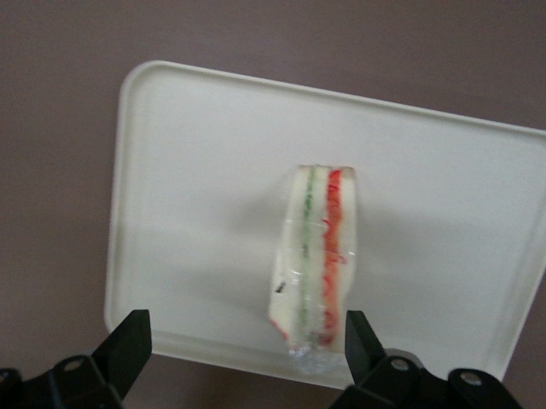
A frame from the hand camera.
- Estimate how far from the lens the tray at (188, 213) is. Give it in centimetres.
- The camera is separated from the tray at (188, 213) by 29.8 cm.
- distance from camera to the spot at (440, 47)? Give it in centimetres.
- From the viewpoint of this photo, the spot at (440, 47) is 25.8 cm away.
- In this photo, does the spot at (510, 65) lie less than 12 cm from the point the shot was taken from? Yes or no?
- no
